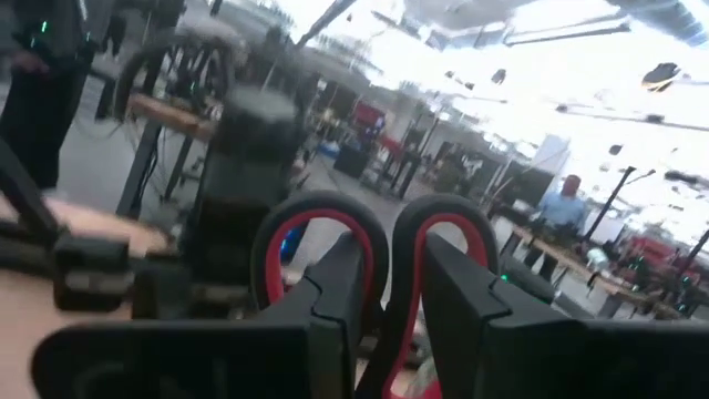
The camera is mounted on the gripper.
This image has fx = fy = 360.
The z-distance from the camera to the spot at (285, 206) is 10 cm.
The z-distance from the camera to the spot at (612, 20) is 343 cm.
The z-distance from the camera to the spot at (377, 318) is 10 cm.
